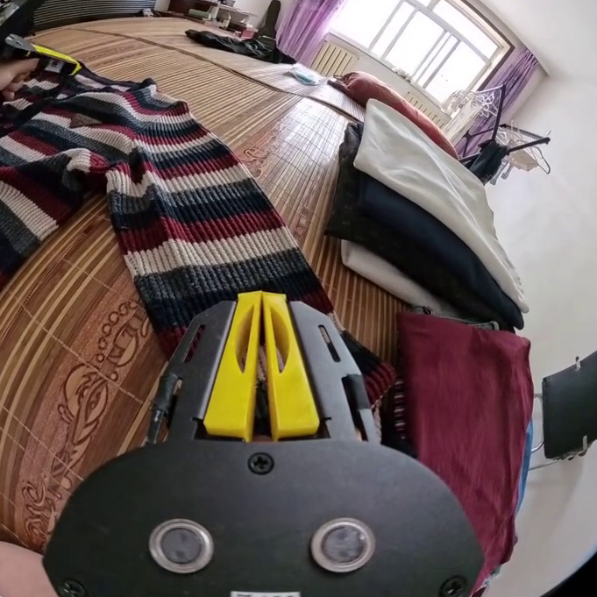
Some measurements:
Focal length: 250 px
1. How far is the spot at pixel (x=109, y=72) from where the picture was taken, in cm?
31.6 cm
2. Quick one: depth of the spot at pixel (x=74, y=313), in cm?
15.6 cm
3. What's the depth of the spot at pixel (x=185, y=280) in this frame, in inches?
7.9 in
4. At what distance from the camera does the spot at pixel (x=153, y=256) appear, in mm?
199 mm
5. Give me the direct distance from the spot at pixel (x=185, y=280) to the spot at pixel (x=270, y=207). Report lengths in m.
0.146 m
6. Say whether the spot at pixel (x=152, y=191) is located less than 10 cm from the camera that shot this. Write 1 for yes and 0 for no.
0
